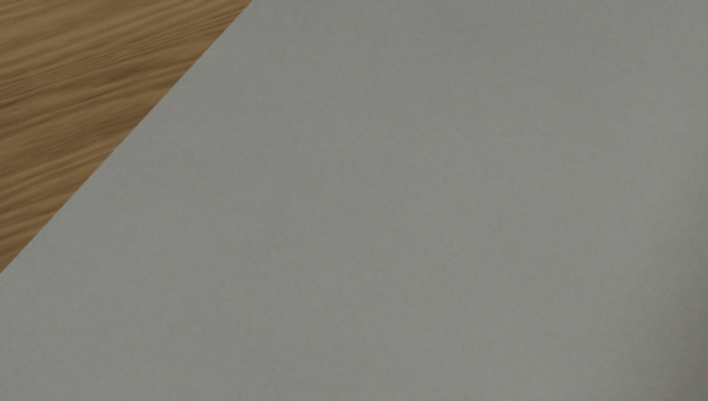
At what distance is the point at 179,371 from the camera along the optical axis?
0.512 ft

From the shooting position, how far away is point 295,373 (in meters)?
0.159

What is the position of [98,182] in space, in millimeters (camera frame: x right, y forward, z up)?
(-29, 165, 2)

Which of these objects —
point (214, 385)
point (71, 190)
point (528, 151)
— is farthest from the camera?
point (71, 190)

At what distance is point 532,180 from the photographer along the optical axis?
0.589 ft

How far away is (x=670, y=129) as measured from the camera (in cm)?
18.9

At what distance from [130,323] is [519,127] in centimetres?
5.6

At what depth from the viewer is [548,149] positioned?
0.183 metres

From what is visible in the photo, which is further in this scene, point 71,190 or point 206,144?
point 71,190

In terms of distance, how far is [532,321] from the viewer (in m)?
0.169

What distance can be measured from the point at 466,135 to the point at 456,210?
0.011m

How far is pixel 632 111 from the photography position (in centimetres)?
18.9

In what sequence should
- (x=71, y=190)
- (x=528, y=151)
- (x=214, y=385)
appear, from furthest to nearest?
(x=71, y=190), (x=528, y=151), (x=214, y=385)

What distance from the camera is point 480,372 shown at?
0.540ft

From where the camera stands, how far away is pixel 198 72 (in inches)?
6.93

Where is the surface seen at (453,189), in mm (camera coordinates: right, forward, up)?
(12, 176, 1)

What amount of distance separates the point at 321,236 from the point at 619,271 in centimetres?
3.7

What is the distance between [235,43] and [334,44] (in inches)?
0.50

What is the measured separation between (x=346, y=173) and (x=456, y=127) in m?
0.016

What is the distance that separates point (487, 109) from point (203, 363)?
2.01 inches

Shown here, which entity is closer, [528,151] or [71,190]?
[528,151]

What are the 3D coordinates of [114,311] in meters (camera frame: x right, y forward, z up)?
(-0.026, 0.158, -0.012)

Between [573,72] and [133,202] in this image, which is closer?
[133,202]
